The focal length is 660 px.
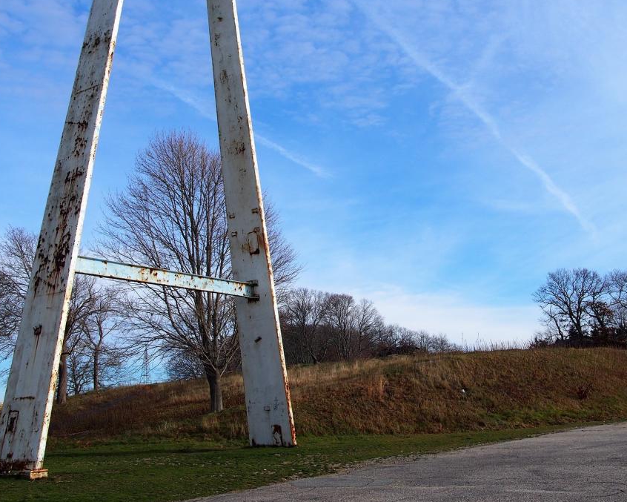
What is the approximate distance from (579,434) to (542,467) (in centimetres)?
669

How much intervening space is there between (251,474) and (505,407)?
14.0 metres

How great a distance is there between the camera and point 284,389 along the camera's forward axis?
13465 millimetres

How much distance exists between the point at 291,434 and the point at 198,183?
1009cm

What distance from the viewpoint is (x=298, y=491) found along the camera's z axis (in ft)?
26.8

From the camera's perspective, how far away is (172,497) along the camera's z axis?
324 inches

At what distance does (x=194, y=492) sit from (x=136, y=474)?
233cm

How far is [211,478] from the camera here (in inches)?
390

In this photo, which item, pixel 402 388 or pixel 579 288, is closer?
pixel 402 388

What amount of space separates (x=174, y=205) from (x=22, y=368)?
37.5ft

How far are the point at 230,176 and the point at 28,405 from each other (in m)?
6.20

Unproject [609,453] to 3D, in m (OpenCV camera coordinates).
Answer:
(4.61, 3.15, 10.08)

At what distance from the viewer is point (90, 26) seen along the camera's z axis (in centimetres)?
1137

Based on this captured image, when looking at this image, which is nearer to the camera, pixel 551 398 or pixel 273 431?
pixel 273 431

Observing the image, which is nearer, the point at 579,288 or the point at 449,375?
the point at 449,375

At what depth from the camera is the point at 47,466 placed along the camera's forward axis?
12.3m

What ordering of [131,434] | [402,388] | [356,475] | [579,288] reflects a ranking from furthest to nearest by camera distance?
[579,288], [402,388], [131,434], [356,475]

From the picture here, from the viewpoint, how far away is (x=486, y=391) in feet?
76.6

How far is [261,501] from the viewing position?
7594 millimetres

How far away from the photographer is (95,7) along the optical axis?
37.6 ft

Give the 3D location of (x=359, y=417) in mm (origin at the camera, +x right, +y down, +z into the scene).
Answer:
(1375, 4961, 19707)

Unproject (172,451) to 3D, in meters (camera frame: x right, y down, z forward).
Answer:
(-3.17, 4.51, 15.24)

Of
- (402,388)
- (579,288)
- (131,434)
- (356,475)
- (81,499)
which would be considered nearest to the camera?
(81,499)
